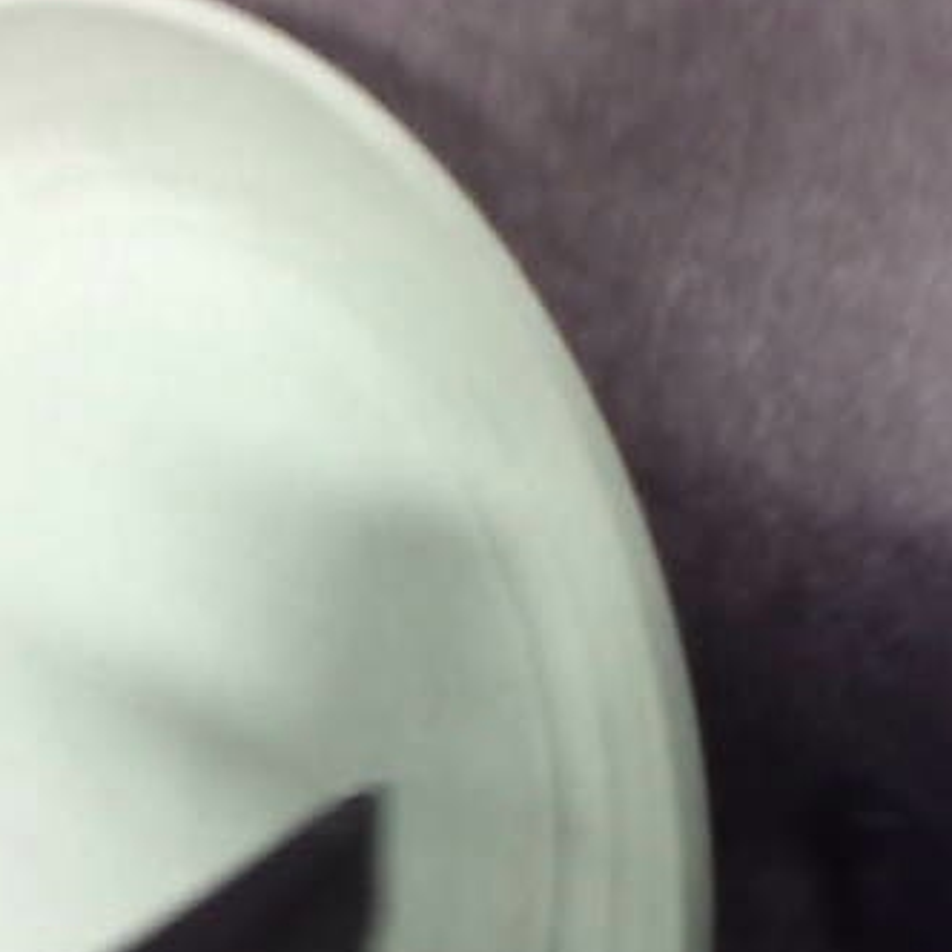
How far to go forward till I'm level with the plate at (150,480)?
roughly 0.051 meters
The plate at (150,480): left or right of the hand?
left
